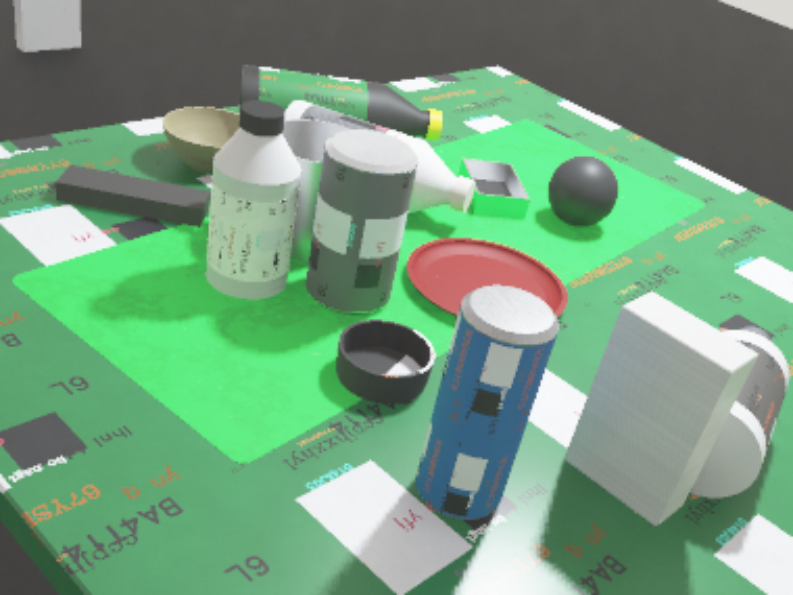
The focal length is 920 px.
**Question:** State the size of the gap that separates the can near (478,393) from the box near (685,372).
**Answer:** 6 cm.

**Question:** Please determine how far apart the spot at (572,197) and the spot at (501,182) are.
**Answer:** 11 cm.

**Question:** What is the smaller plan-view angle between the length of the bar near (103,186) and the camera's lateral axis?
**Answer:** 3°.

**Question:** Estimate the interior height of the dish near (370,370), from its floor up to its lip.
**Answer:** 2 cm.

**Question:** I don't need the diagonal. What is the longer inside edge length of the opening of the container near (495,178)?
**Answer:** 7 cm.

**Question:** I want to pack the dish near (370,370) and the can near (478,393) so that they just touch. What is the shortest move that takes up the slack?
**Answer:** 6 cm.

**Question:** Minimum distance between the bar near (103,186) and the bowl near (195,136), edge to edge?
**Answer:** 5 cm.

